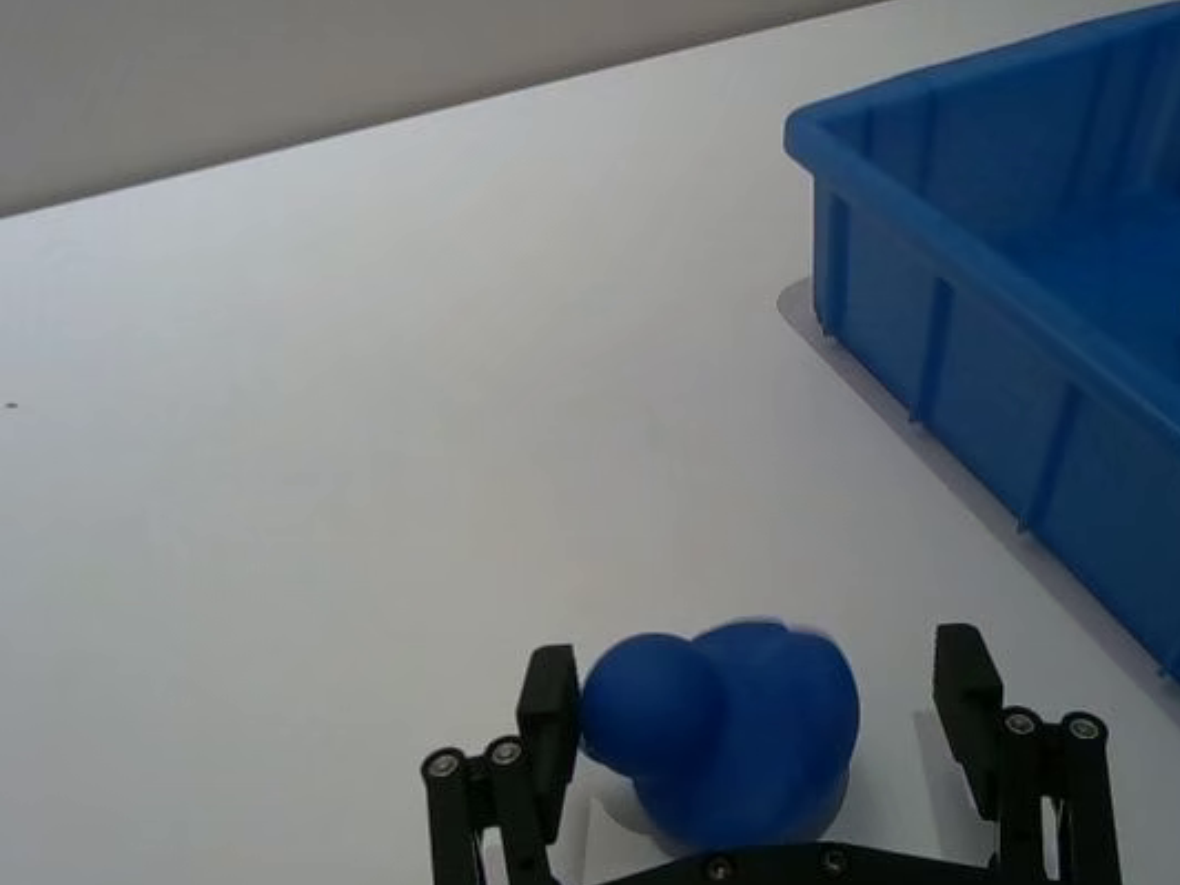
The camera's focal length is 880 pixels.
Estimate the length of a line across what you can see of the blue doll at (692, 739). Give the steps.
True size ≈ 5.2 cm
Edges: (585, 750), (856, 723)
Apparent size = √((856 − 585)² + (750 − 723)²) = 272 px
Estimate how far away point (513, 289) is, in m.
0.305
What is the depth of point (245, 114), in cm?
37.9
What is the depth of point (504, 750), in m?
0.156
